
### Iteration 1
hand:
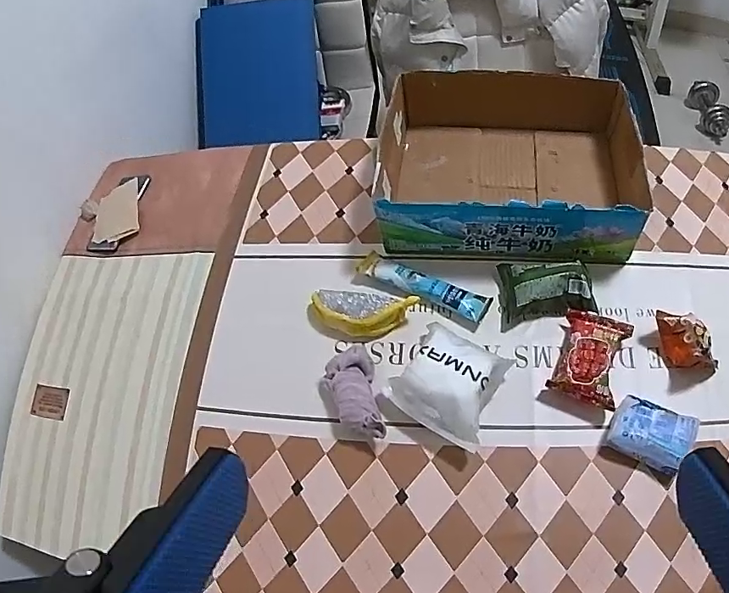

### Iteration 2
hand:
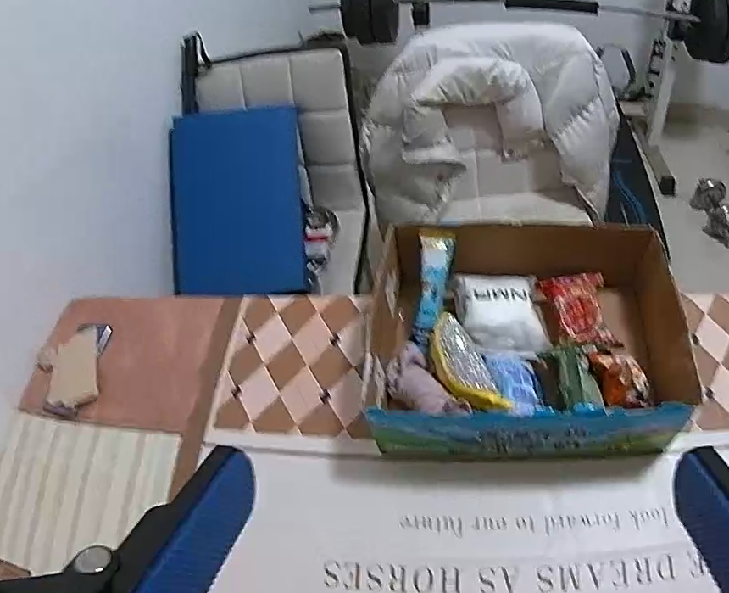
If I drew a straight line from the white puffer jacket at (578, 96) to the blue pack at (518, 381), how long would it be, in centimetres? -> 77.3
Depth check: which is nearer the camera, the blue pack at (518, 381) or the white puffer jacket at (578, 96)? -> blue pack
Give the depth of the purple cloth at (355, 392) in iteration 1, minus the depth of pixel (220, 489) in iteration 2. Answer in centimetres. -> 44.4
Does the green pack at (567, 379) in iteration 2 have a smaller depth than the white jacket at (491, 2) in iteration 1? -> Yes.
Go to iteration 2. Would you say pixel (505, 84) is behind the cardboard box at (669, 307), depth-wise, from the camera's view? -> Yes.
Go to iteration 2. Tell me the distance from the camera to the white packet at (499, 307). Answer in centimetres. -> 57.6
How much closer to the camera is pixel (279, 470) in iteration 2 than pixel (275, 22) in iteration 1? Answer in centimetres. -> 55.6
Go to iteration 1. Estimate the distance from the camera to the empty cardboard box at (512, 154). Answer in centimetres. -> 72.3
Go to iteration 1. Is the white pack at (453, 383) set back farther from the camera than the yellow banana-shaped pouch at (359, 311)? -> No.
